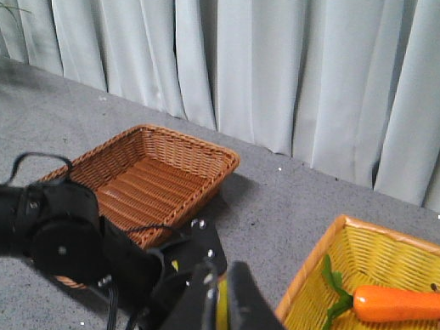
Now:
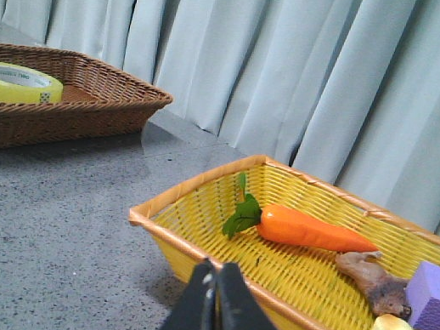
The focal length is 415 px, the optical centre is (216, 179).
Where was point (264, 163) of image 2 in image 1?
[345, 225]
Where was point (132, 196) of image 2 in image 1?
hidden
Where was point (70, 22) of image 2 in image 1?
[123, 70]
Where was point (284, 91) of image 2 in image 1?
[348, 117]
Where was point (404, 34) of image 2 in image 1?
out of view
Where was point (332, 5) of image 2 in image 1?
[381, 22]
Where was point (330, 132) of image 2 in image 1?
[408, 149]
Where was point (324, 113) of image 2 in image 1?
[398, 132]
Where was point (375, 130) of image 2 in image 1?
out of view
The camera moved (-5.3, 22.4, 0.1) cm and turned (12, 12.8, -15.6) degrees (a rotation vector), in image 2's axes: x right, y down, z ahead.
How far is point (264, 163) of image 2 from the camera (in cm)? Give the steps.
Same point in image 1: (345, 225)
Lens distortion: small
With the camera's turn undone = (345, 225) rotated by (-12, -12.8, 15.6) degrees = (224, 334)
Shift in y = 334 - 163 = 171 px
Pixels from centre = 334 - 179 = 155 px
Depth = (focal length × move down - pixels from centre × move ahead) / shift = (415 × 22.4 - 155 × 0.1) / 171 = (9296 - 15.5) / 171 = 9280.5 / 171 = 54.3 cm
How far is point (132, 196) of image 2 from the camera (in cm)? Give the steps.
Same point in image 1: hidden, so can't triangulate
Depth by eye ≈ 47.8 cm
